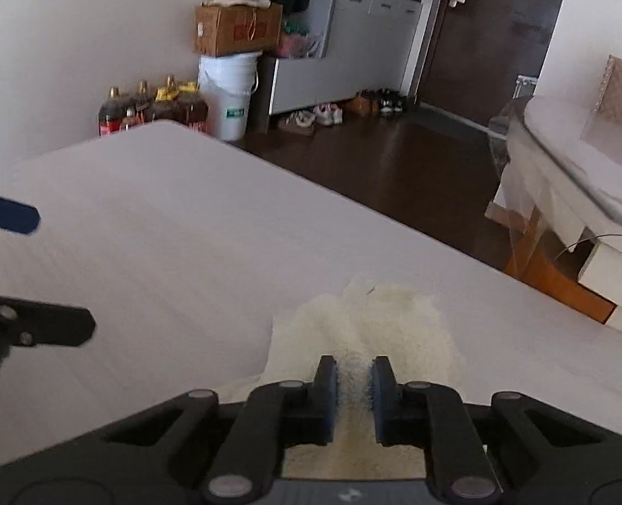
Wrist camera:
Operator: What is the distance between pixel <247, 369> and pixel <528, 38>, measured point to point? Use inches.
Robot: I get 127.6 inches.
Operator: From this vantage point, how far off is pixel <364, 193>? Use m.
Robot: Approximately 1.817 meters.
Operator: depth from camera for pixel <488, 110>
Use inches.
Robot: Looks like 113.6 inches.
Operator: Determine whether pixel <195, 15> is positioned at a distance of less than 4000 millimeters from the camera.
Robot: yep
